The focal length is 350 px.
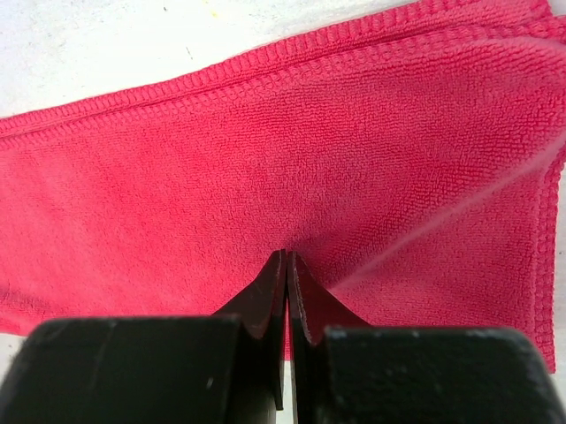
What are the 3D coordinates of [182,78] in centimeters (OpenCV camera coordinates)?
(-4.3, -5.6, 13.9)

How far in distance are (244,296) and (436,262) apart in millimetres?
81

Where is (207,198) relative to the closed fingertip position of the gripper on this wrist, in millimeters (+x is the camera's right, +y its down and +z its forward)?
(-35, -26, 6)

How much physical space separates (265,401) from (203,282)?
0.115 meters

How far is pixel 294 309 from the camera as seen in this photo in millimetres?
86

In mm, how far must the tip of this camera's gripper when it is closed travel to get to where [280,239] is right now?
9

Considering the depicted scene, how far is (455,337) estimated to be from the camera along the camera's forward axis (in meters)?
0.033

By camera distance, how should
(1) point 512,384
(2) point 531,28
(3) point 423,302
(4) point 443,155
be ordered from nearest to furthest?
1. (1) point 512,384
2. (2) point 531,28
3. (4) point 443,155
4. (3) point 423,302

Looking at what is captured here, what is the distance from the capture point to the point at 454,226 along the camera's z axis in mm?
128

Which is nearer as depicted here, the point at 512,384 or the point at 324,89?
the point at 512,384

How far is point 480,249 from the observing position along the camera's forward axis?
0.128 metres

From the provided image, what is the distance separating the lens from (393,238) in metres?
0.135

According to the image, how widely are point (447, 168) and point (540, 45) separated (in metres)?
0.041

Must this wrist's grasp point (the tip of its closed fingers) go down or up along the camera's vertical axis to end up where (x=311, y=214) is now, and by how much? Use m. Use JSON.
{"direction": "up", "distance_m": 0.019}

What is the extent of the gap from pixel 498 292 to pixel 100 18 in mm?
190

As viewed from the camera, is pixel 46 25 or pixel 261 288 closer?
pixel 261 288

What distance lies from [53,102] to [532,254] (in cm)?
21.3

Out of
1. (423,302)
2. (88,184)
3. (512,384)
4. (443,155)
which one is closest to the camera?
(512,384)

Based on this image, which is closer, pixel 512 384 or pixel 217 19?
pixel 512 384

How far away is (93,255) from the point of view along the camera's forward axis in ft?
0.641

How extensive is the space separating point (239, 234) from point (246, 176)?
0.093 ft

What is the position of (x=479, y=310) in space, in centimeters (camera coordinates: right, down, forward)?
(7.6, 3.7, 13.7)

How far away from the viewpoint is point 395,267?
14.2 centimetres

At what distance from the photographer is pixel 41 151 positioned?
0.173 m

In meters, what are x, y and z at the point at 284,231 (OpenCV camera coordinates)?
(-0.003, 0.006, 0.150)

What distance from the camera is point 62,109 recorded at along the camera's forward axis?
162 millimetres

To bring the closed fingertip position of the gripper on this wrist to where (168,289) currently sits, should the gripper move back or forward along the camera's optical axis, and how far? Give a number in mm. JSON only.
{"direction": "forward", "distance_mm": 37}
